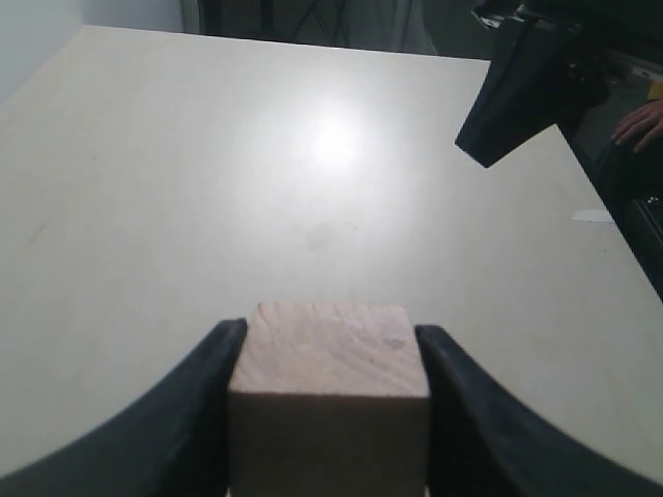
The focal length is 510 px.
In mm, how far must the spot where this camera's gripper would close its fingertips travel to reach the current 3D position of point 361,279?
325

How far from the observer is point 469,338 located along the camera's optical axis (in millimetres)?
406

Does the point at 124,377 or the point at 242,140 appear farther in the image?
the point at 242,140

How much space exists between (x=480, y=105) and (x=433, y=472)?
250 mm

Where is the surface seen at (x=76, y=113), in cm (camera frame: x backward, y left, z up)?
(-60.4, 29.7, 13.2)

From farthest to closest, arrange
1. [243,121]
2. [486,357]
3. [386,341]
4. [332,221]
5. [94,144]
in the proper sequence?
[243,121]
[94,144]
[332,221]
[486,357]
[386,341]

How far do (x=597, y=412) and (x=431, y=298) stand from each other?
0.142 metres

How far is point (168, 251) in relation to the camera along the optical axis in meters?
0.449

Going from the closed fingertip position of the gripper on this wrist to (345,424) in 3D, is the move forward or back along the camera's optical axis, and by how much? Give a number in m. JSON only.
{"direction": "back", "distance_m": 0.038}

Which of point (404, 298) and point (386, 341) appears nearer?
point (386, 341)

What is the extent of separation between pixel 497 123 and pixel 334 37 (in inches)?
92.33

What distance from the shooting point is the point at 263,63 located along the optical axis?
749mm

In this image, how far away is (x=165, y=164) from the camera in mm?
543

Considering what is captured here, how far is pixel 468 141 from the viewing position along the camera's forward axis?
0.943 ft

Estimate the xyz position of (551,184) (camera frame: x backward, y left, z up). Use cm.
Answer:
(-57.6, -25.0, 4.6)

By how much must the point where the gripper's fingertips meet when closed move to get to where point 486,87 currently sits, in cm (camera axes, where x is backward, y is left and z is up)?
(-16.2, -8.5, 10.8)

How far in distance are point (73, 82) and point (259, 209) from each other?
1.135ft

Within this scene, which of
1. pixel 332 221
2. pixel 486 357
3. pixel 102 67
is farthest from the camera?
pixel 102 67

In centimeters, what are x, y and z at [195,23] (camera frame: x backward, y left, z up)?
(-142.0, 37.1, 55.9)

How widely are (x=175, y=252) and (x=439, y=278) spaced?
9.22 inches

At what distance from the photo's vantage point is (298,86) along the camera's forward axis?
706mm

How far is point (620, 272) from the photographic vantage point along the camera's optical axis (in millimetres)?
478

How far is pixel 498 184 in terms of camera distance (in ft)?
1.863

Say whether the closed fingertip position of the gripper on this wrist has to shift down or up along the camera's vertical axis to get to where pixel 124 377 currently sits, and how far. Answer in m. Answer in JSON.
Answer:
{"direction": "down", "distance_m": 0.073}

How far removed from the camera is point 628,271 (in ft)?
1.572

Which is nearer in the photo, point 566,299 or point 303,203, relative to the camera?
point 566,299

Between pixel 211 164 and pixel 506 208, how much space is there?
317 millimetres
